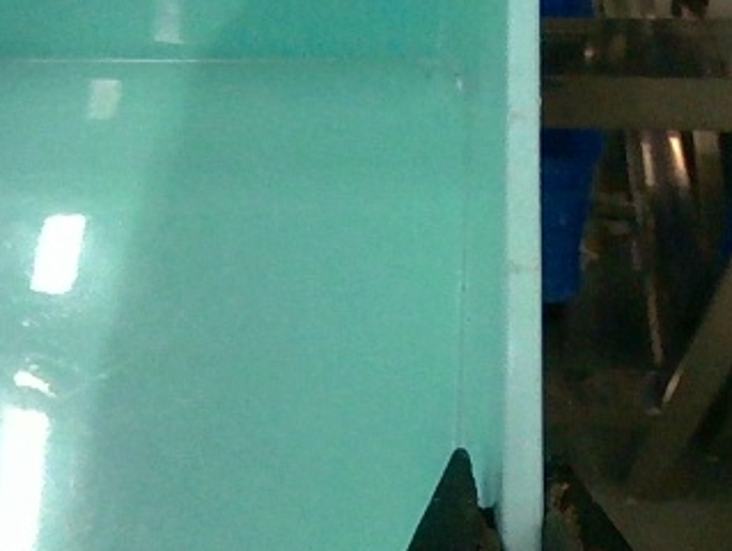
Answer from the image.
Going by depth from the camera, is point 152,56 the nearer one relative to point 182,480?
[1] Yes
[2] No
2
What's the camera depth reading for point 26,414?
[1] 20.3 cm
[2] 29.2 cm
1
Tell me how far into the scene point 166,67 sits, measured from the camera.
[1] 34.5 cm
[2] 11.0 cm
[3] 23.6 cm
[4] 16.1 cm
3
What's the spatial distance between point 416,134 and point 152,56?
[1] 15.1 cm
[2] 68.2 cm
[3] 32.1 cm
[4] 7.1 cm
4
